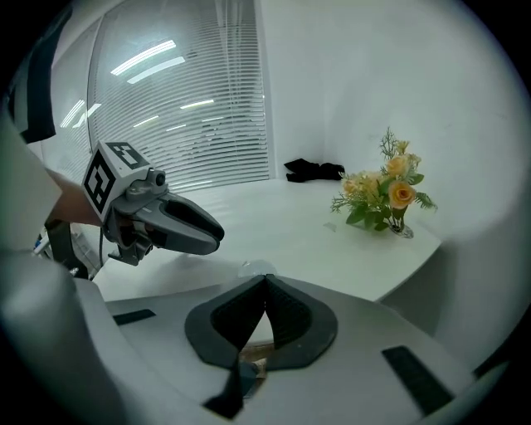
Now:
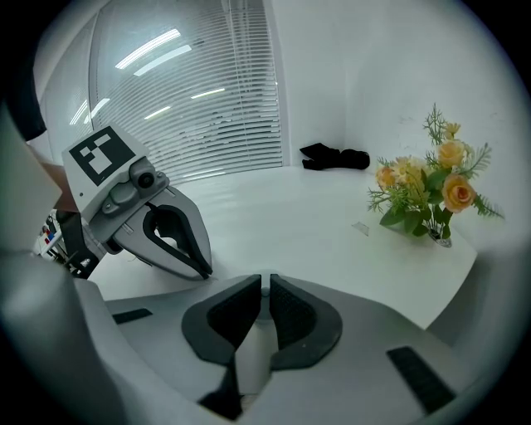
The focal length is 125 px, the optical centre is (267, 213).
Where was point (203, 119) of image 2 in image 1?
[193, 130]
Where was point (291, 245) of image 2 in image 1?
[277, 243]
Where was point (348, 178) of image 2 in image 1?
[324, 188]
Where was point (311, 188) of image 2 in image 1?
[293, 198]
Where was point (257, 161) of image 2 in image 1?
[245, 173]
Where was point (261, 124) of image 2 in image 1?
[250, 137]
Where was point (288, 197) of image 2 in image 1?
[273, 206]
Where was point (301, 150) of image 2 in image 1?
[285, 165]
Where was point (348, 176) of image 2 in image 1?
[325, 187]
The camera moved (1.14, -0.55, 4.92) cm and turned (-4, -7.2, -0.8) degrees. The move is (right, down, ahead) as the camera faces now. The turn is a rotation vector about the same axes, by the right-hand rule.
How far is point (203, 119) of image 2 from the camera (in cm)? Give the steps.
Match in image 1: (193, 130)
Lens distortion: too large to triangulate
Estimated depth ≈ 42.3 cm
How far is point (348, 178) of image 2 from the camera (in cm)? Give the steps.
Match in image 1: (324, 188)
Lens distortion: too large to triangulate
Estimated depth ≈ 35.6 cm
